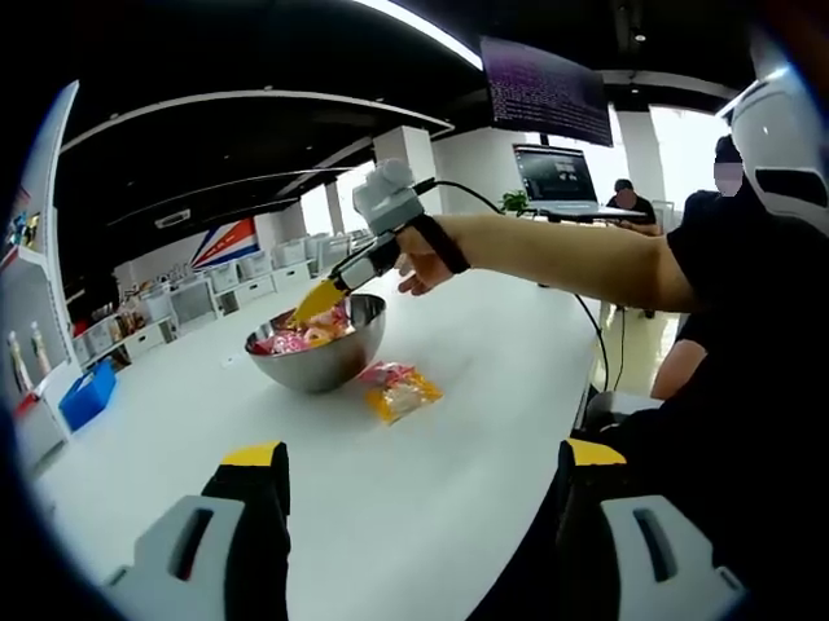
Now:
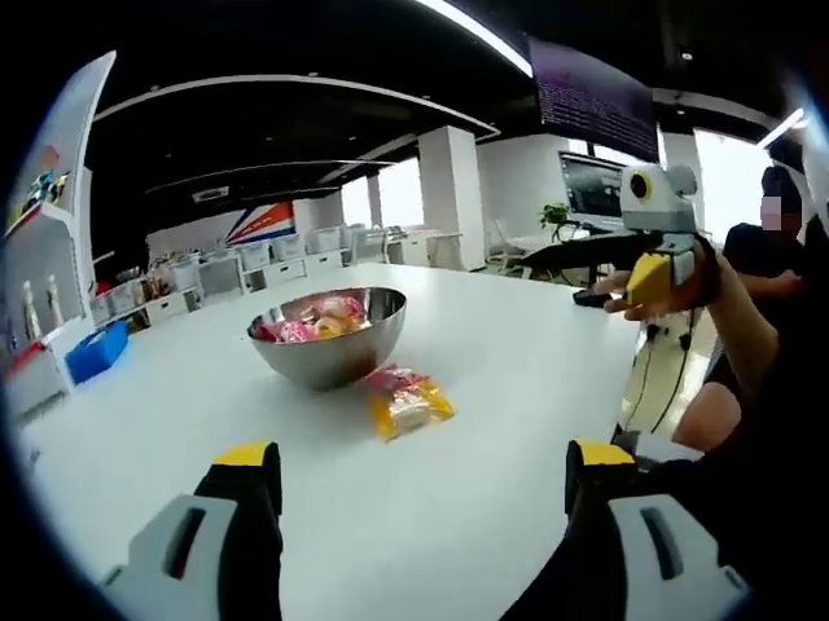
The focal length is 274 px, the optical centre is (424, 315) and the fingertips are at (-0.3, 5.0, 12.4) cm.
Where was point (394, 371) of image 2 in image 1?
[383, 367]
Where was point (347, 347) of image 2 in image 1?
[339, 350]
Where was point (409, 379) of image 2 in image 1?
[397, 371]
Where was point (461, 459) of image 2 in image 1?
[455, 432]
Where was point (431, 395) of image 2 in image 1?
[420, 381]
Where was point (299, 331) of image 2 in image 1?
[293, 343]
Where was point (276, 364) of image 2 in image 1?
[275, 374]
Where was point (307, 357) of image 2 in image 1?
[303, 364]
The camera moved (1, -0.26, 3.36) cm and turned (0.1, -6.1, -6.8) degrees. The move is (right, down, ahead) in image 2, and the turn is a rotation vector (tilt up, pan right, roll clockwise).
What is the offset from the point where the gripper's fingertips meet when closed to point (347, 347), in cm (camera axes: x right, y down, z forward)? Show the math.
In image 1: (339, 350)
Lens distortion: too large to triangulate
Depth ≈ 24.3 cm
Right of the camera ≈ -7.0 cm
Down from the camera ≈ 3.0 cm
From the fingertips = (right, down, depth) - fingertips = (-7.0, 3.0, 24.3) - (-0.3, 5.0, 12.4) = (-6.7, -2.0, 11.9) cm
Between the fingers? no
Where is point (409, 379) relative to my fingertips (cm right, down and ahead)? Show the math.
In image 1: (397, 371)
Lens distortion: too large to triangulate
Depth ≈ 28.8 cm
Right of the camera ≈ -1.6 cm
Down from the camera ≈ 6.9 cm
From the fingertips = (right, down, depth) - fingertips = (-1.6, 6.9, 28.8) - (-0.3, 5.0, 12.4) = (-1.3, 1.9, 16.4) cm
Between the fingers? no
